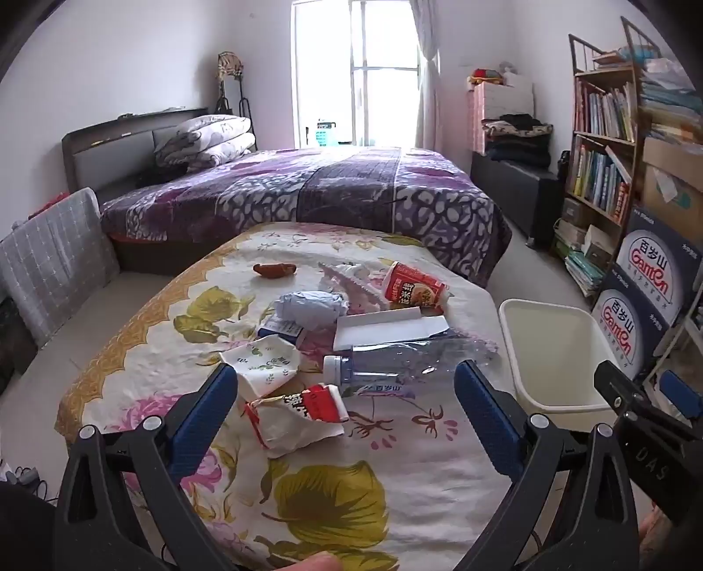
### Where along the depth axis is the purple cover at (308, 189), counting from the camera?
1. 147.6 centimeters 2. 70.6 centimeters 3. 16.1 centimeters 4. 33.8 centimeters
2. 70.6 centimeters

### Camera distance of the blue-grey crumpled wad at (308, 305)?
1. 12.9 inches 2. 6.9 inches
1. 12.9 inches

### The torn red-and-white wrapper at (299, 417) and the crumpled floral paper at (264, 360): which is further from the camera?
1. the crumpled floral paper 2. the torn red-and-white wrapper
1. the crumpled floral paper

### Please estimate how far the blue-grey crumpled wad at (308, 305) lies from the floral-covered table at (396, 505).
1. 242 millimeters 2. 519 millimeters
1. 242 millimeters

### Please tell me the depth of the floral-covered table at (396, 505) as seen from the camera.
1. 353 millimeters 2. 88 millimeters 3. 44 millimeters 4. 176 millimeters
4. 176 millimeters

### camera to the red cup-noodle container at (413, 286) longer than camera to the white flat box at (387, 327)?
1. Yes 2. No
1. Yes

